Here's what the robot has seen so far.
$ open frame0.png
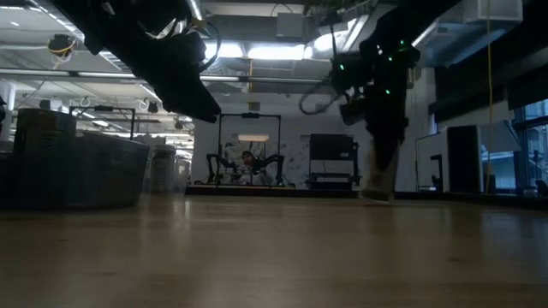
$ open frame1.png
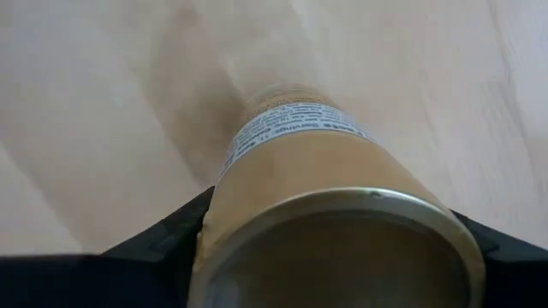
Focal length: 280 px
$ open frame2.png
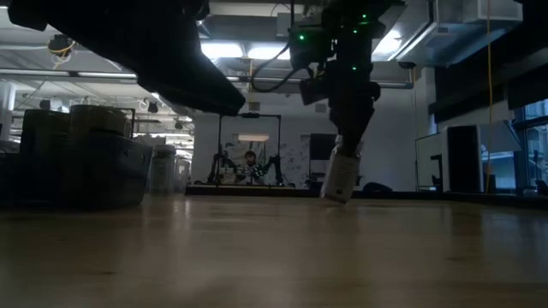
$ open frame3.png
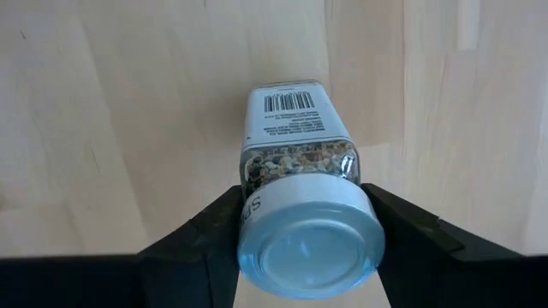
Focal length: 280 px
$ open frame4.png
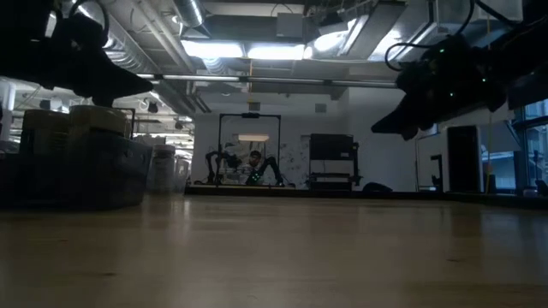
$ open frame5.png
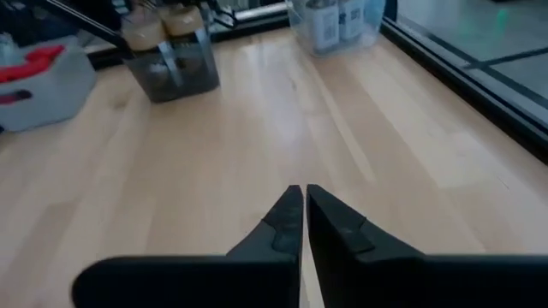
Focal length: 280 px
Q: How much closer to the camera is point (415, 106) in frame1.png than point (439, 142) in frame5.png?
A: 13.5 centimeters
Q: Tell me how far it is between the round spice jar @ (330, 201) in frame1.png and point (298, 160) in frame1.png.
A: 1.4 centimeters
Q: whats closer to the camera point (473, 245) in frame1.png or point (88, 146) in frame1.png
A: point (473, 245) in frame1.png
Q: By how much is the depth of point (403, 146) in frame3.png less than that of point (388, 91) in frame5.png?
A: 19.2 centimeters
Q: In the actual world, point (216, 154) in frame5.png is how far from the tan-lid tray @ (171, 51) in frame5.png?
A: 19.0 centimeters
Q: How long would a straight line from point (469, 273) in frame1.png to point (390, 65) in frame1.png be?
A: 12.2 centimeters
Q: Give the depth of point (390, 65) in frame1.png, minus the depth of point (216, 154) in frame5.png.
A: -18.7 centimeters
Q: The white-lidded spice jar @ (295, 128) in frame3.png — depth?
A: 10.4 centimeters
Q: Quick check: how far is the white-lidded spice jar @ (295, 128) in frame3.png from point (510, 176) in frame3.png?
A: 18.9 centimeters
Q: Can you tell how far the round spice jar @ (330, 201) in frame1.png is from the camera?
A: 5.5 centimeters
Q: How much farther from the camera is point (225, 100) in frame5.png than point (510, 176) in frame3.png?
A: 23.7 centimeters
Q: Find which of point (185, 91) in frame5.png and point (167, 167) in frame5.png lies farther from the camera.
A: point (185, 91) in frame5.png
